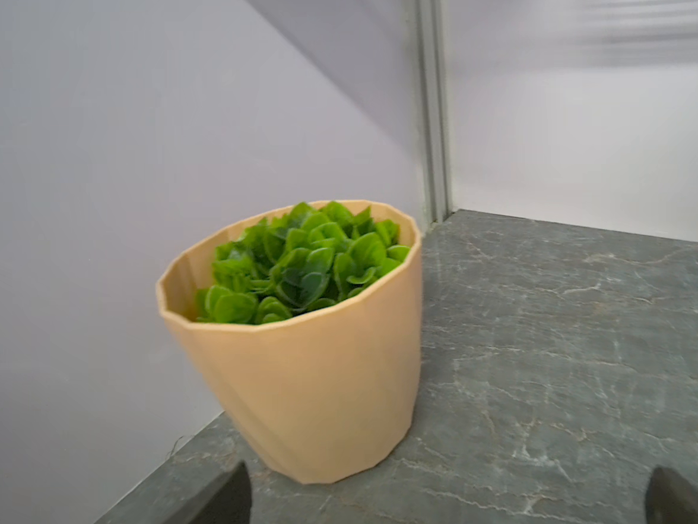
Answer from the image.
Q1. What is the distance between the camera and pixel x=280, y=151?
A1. The depth is 38.8 centimeters.

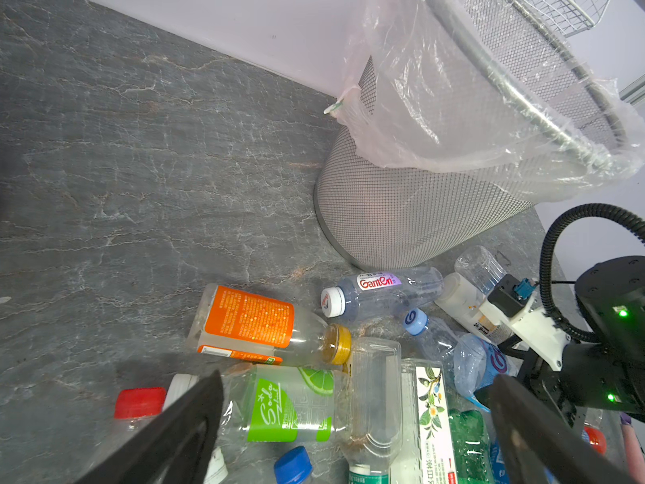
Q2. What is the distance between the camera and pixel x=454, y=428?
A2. The depth is 30.6 centimeters.

